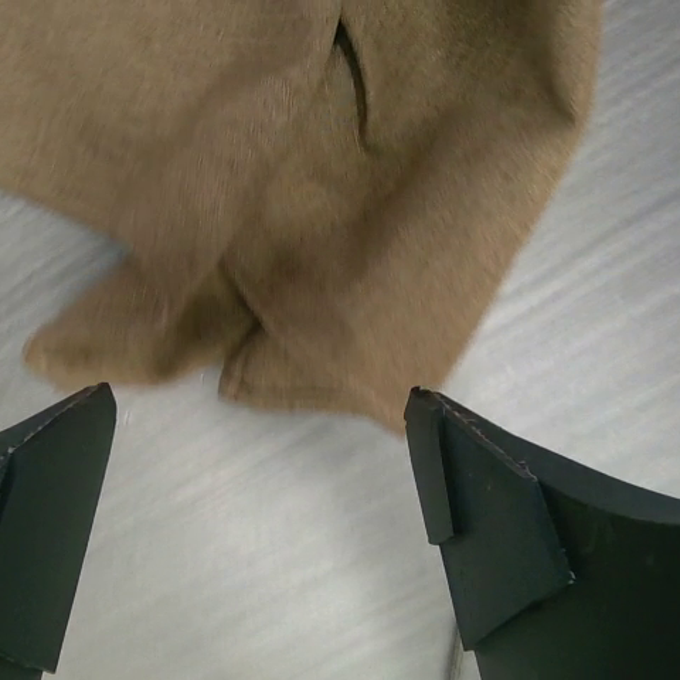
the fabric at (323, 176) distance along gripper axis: 99 millimeters
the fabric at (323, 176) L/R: Right
